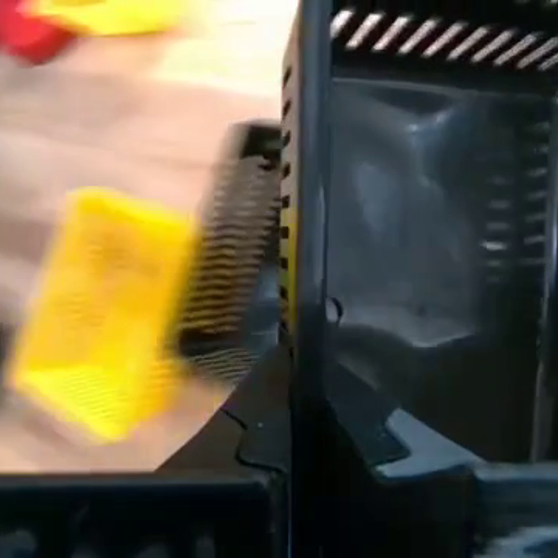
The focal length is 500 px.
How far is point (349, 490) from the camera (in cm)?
6.7
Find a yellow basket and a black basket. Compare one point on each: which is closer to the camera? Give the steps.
Yellow basket: pixel (92, 365), depth: about 41.3 cm
Black basket: pixel (509, 165), depth: about 18.0 cm
Comparison: 18.0 < 41.3
Answer: black basket
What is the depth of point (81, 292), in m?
0.396
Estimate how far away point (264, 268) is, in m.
0.342
